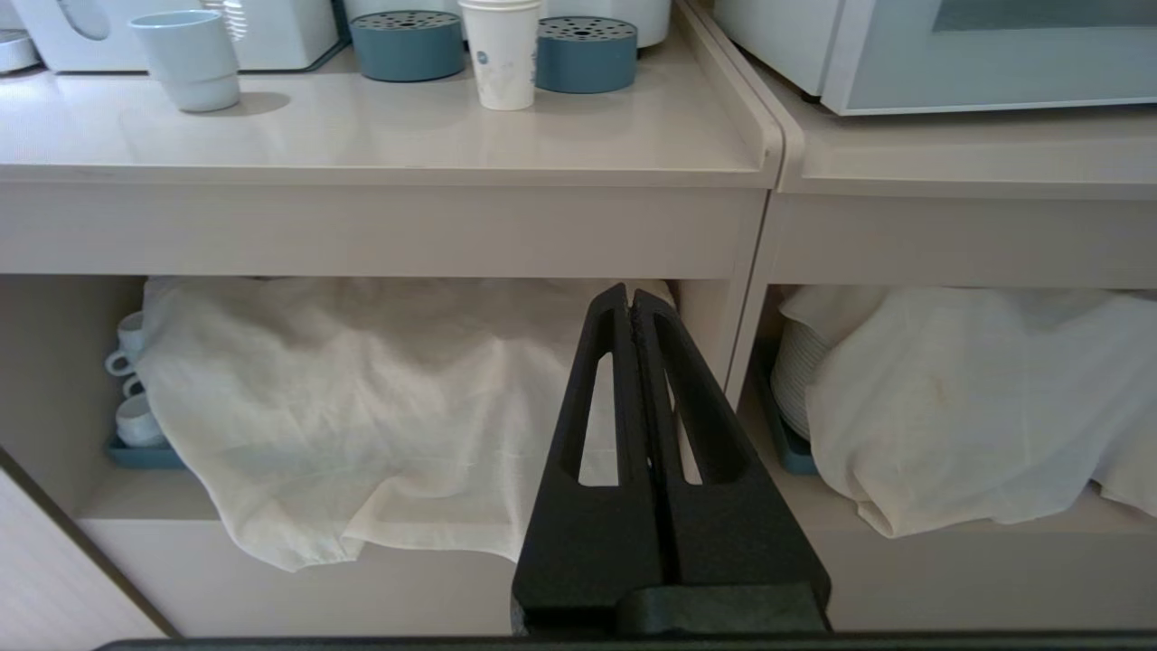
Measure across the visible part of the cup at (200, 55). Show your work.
Real size ≈ 7.3 cm
Edge pixels: (149, 72), (231, 46)
Size in pixels = √((231 - 149)² + (72 - 46)²) = 86 px
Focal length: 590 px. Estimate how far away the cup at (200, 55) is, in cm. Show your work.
Depth = focal length × real size / size in pixels = 590 × 7.3 / 86 = 50.1 cm
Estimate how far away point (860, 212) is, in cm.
47.4
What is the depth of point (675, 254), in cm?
50.8
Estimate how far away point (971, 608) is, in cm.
90.5
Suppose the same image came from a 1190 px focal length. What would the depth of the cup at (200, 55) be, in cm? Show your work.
Depth = focal length × real size / size in pixels = 1190 × 7.3 / 86 = 101.0 cm
